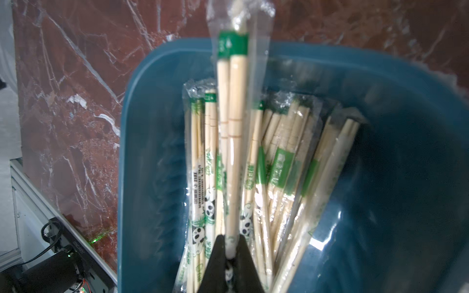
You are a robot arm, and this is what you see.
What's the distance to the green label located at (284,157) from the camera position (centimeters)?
12.0 cm
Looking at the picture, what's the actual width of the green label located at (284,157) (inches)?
0.5 in
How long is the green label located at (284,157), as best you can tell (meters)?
0.026 m
